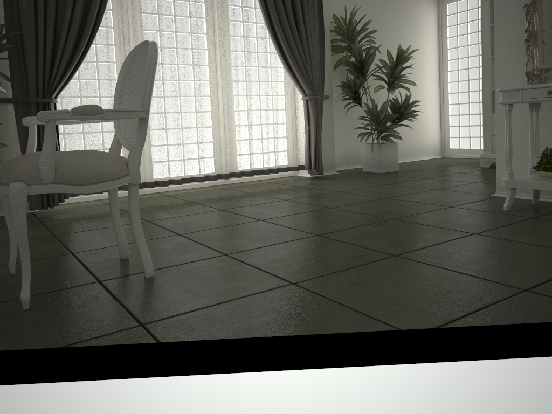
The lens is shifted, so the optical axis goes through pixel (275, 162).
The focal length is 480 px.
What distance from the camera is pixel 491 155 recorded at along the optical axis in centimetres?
573

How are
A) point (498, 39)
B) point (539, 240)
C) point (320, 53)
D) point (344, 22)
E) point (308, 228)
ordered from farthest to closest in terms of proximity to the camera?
point (344, 22)
point (320, 53)
point (498, 39)
point (308, 228)
point (539, 240)

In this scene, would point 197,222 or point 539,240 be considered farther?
point 197,222

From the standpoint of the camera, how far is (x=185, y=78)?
4.76 metres

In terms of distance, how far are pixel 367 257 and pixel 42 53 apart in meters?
3.14

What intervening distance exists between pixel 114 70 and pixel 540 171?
358cm

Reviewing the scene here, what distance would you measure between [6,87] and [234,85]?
211 cm

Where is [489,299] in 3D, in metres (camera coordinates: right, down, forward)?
(0.73, 0.47, 1.64)

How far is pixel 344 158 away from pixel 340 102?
75 centimetres

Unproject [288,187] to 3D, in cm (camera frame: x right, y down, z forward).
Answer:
(13, 26, 483)

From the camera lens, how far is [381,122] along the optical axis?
5.71 meters

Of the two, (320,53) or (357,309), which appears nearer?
(357,309)

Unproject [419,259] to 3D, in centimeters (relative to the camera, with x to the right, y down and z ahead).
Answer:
(65, 44, 215)

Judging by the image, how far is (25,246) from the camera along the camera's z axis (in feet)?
5.77

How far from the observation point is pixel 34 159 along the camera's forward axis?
184cm

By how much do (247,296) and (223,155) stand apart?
3.31m

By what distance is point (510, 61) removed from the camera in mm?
3568

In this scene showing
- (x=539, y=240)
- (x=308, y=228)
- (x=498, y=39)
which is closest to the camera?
(x=539, y=240)

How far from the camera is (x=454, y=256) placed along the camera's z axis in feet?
7.12

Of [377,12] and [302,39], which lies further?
[377,12]

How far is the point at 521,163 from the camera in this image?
11.7 ft

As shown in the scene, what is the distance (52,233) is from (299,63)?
3.14 metres

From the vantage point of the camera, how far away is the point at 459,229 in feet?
8.77
